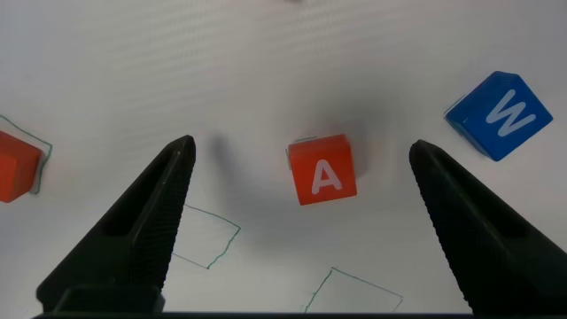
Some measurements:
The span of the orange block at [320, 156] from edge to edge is 3 centimetres.
